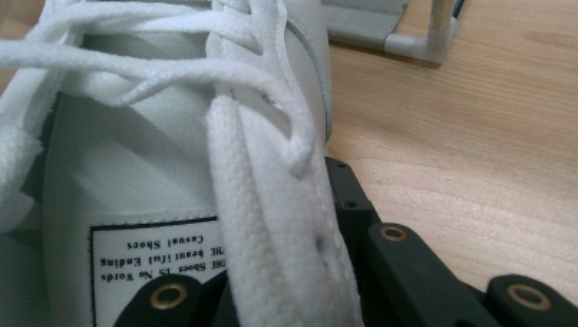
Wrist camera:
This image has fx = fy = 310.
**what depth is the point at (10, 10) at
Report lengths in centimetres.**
Its depth is about 36.1cm.

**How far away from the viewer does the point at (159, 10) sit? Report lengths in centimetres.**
The point at (159, 10) sits about 8.4cm away.

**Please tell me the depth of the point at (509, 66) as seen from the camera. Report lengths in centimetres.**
The point at (509, 66) sits about 17.7cm away.

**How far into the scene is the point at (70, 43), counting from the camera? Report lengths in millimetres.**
I'd estimate 80mm.

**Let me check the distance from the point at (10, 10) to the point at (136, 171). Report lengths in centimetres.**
Roughly 42.6cm.

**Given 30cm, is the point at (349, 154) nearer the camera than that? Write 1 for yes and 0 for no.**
1

